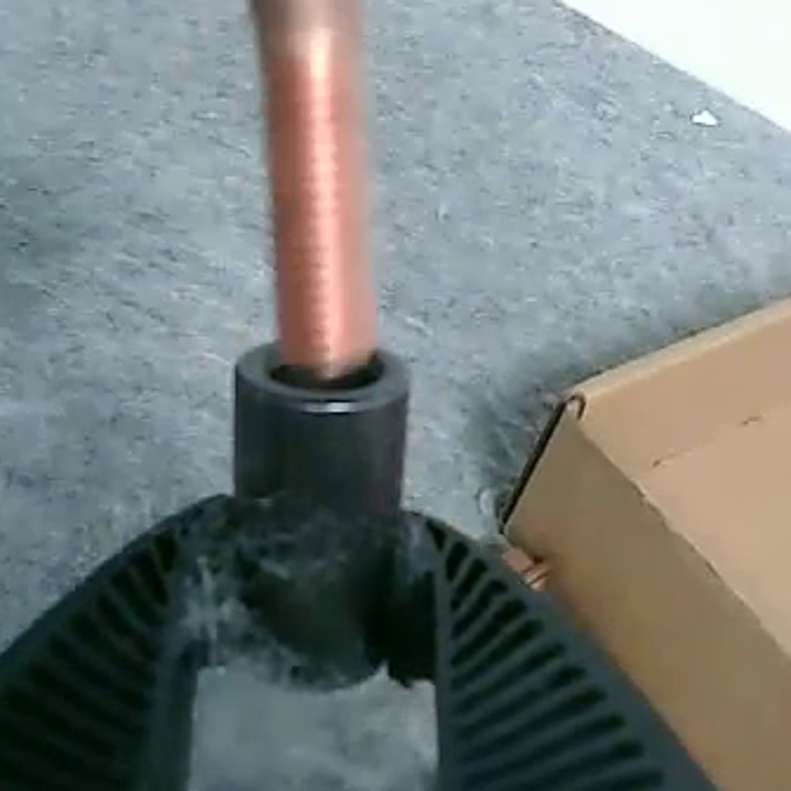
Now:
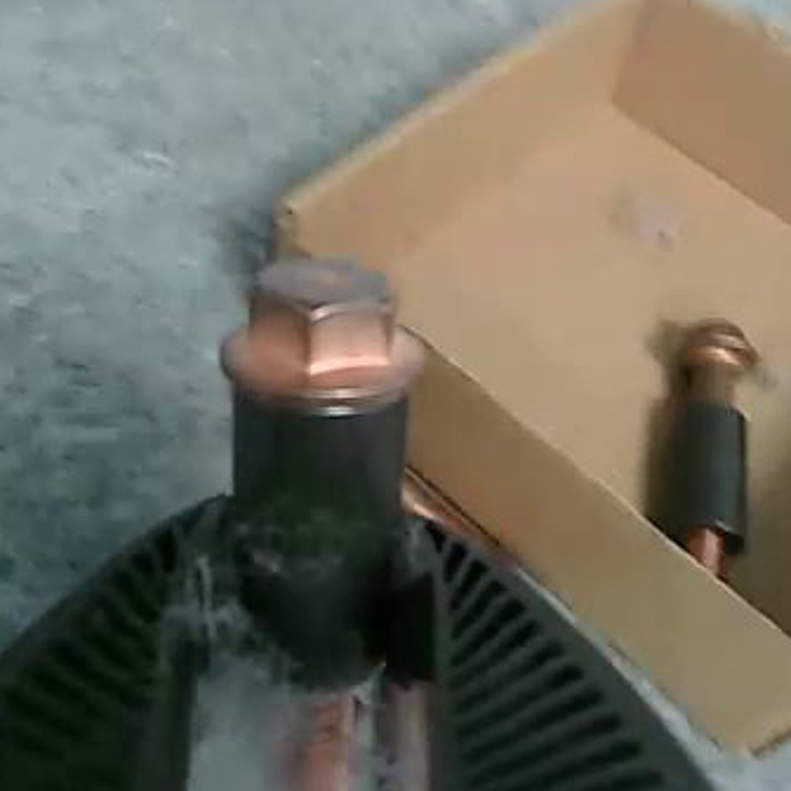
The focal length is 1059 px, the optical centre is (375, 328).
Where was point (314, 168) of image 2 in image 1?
[563, 368]
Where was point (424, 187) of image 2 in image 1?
[690, 411]
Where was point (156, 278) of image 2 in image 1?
hidden
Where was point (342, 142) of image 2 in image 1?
[592, 350]
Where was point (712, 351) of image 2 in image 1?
out of view
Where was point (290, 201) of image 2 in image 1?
[582, 391]
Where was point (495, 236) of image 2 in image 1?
[740, 479]
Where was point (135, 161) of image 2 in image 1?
[396, 322]
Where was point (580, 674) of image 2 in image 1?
on the gripper
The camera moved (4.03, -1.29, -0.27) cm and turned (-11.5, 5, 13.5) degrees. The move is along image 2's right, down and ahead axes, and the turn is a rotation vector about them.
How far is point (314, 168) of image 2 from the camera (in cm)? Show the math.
Match in image 1: (563, 368)
Lens distortion: small
Corrected for the turn = (563, 368) rotated by (11.5, -5, -13.5) degrees = (451, 122)
Shift in x = 451 − 314 = 137 px
Pixels from centre = 451 − 375 = 76 px
Depth = (focal length × move right − pixels from centre × move ahead) / shift = (1059 × 4.03 − 76 × (-0.27)) / 137 = (4267.77 − (-20.52)) / 137 = 4288.29 / 137 = 31.3 cm
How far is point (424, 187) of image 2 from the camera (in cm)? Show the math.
Match in image 1: (690, 411)
Lens distortion: small
Corrected for the turn = (690, 411) rotated by (11.5, -5, -13.5) degrees = (581, 135)
Shift in x = 581 − 424 = 157 px
Pixels from centre = 581 − 375 = 206 px
Depth = (focal length × move right − pixels from centre × move ahead) / shift = (1059 × 4.03 − 206 × (-0.27)) / 157 = (4267.77 − (-55.62)) / 157 = 4323.39 / 157 = 27.5 cm
